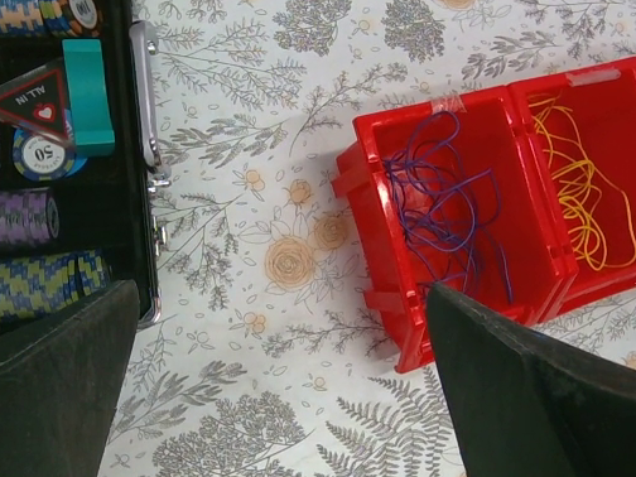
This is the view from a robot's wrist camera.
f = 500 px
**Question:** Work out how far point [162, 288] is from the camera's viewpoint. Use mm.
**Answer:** 351 millimetres.

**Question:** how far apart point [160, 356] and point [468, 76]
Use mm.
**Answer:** 345 millimetres.

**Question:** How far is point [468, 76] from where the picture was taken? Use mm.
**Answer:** 439 millimetres.

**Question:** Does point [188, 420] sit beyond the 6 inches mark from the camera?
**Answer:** Yes.

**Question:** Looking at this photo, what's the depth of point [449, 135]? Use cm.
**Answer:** 37.1 centimetres.

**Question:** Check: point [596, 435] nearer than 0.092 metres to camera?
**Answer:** Yes.

